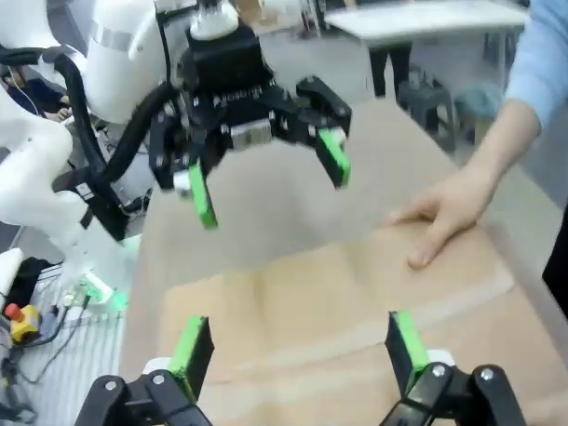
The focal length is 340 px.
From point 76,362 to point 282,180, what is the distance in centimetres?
61.6

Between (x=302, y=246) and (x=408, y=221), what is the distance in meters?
0.181

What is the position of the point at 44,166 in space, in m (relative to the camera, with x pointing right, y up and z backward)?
(-0.490, 0.098, -0.572)

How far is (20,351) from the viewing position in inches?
25.73

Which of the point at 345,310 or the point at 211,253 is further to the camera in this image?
the point at 211,253

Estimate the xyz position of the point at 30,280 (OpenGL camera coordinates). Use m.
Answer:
(-1.029, -0.268, -1.090)

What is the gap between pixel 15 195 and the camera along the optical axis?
19.56 inches

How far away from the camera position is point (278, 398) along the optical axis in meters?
0.238

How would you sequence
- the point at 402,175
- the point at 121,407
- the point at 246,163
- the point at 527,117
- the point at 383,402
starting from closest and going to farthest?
1. the point at 121,407
2. the point at 383,402
3. the point at 527,117
4. the point at 402,175
5. the point at 246,163

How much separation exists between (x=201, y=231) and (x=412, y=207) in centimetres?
38.8

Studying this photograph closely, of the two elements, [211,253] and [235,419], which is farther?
[211,253]

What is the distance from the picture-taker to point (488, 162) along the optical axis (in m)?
0.315

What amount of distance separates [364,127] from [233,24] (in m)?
0.504

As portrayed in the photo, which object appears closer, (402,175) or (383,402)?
(383,402)

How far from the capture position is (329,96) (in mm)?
229

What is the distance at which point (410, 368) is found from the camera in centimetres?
10.1

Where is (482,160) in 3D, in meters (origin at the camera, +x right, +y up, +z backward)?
(0.213, 0.057, -0.320)

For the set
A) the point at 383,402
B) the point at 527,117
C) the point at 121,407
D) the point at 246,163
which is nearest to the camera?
the point at 121,407

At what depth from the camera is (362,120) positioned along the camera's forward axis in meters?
0.693

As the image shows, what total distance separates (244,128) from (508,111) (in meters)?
0.294

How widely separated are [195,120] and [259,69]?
0.058 m

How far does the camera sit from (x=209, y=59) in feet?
0.688

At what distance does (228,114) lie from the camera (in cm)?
22.6
